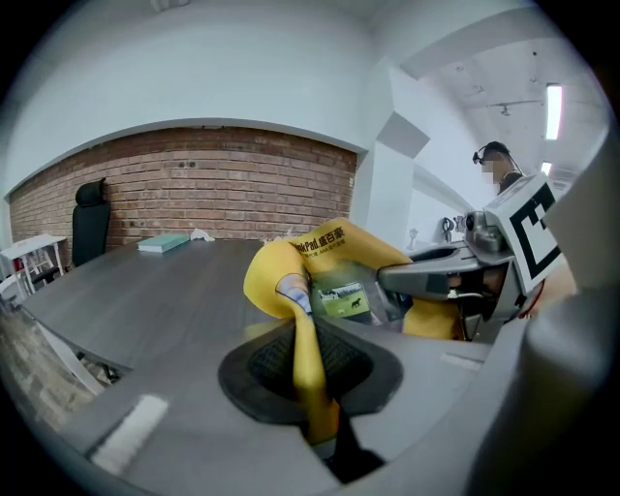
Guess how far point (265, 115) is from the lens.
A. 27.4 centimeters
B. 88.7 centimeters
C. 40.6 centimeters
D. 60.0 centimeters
D
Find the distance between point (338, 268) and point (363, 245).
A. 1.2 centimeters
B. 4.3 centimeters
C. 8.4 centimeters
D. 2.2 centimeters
B
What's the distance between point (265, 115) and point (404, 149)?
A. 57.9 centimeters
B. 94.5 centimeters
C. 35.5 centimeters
B
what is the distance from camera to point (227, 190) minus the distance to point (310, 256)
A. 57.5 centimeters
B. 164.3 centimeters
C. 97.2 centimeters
A
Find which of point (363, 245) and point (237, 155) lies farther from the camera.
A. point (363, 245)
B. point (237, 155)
B
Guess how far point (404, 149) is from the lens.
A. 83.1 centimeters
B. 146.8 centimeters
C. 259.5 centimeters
A
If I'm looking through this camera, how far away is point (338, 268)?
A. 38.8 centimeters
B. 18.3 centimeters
B
